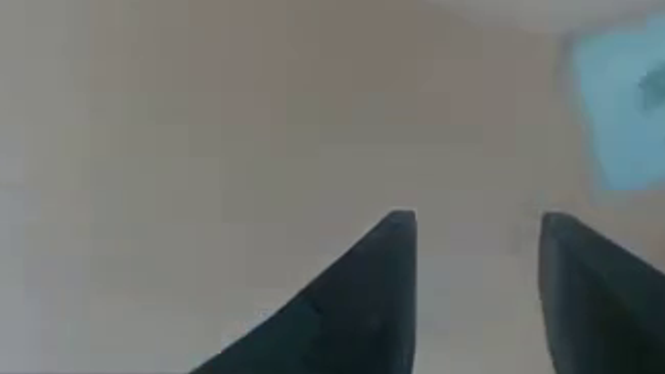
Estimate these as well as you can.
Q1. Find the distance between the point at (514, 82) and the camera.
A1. 12.8 centimeters

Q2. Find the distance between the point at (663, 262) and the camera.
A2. 14.3 centimeters

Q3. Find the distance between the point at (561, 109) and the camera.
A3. 13.0 centimeters

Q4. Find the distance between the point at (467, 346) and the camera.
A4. 15.3 centimeters

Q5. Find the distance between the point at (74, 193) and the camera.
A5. 14.0 centimeters

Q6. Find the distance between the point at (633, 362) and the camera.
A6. 7.0 centimeters

